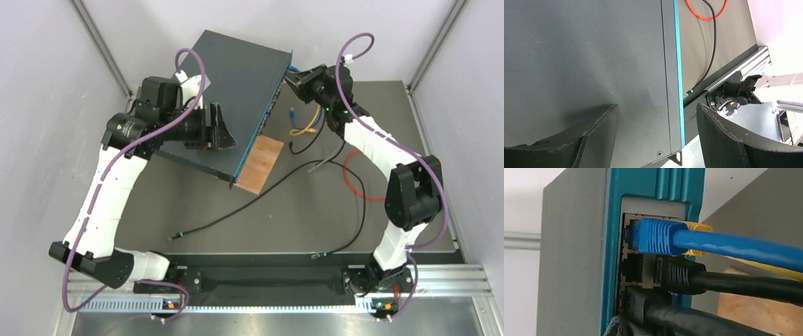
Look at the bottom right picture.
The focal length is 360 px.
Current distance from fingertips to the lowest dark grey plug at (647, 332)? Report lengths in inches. About 0.9 inches
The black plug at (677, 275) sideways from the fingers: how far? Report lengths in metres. Right 0.012 metres
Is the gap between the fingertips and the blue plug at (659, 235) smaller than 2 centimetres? Nope
